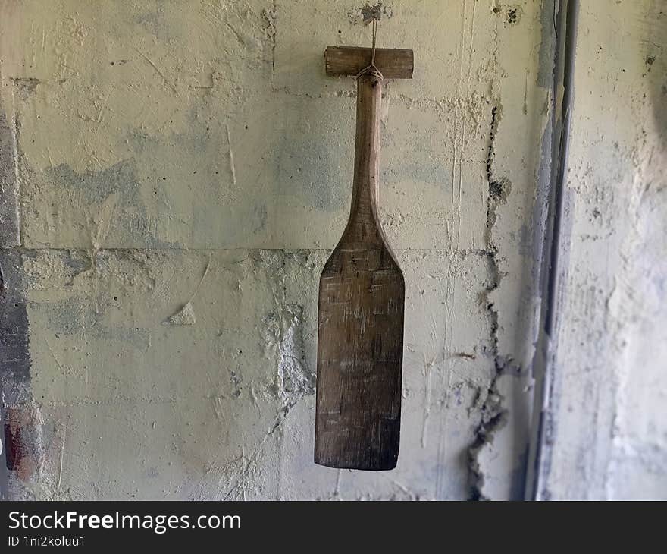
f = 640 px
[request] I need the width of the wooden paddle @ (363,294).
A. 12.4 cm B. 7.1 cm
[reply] A
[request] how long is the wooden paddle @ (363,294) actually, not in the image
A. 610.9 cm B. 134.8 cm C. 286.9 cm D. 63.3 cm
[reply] D
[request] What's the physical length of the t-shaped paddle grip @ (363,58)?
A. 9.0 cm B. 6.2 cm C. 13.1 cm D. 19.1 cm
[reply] C
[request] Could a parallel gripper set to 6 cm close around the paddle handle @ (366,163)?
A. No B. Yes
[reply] B
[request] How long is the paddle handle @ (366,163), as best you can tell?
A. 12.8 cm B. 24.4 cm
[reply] B
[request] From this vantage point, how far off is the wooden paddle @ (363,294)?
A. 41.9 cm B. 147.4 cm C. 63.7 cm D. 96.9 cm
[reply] D
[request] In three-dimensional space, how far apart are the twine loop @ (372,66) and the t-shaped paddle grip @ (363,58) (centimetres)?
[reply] 2.1 cm
